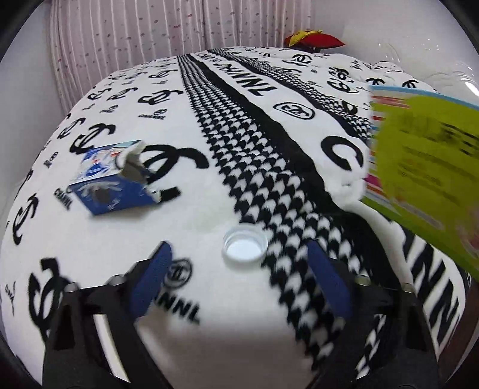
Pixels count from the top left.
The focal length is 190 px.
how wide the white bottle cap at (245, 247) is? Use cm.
3.3 centimetres

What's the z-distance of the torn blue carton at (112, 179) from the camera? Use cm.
11.8 centimetres

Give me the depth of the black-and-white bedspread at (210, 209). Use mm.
154 millimetres

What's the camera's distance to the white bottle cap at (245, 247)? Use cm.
13.2 centimetres

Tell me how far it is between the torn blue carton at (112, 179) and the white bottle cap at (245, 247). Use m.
0.115 metres

